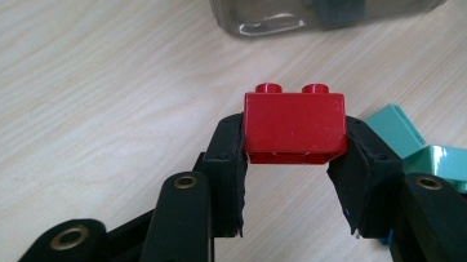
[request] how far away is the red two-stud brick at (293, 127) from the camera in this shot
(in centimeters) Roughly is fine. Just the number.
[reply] 9
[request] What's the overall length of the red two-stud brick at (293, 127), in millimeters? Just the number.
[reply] 34
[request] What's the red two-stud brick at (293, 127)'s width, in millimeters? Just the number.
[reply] 24
